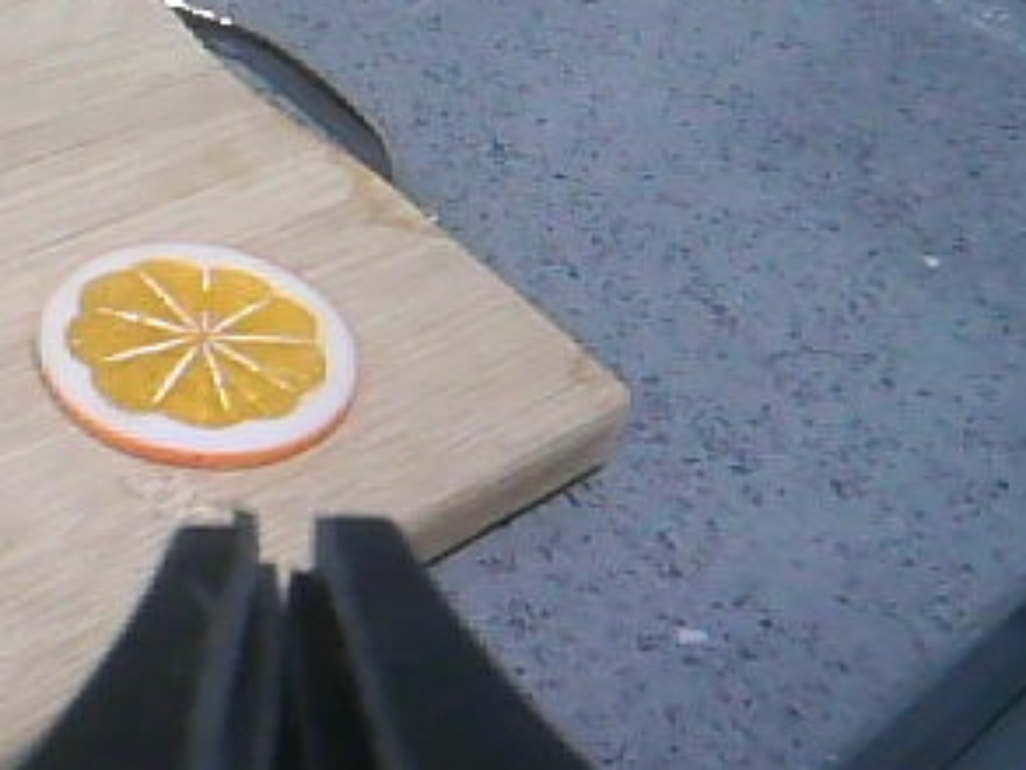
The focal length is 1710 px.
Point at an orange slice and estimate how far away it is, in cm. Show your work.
Location: (197, 355)
Opposite edges: (40, 357), (355, 357)
Apparent span = 355 - 40 = 315 px
True span ≈ 5.7 cm
Distance from the camera = focal length * true span / apparent span = 1710 * 5.7 / 315 = 30.9 cm
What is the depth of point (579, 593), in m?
0.303
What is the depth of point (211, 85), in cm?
38.1
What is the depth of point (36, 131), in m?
0.359
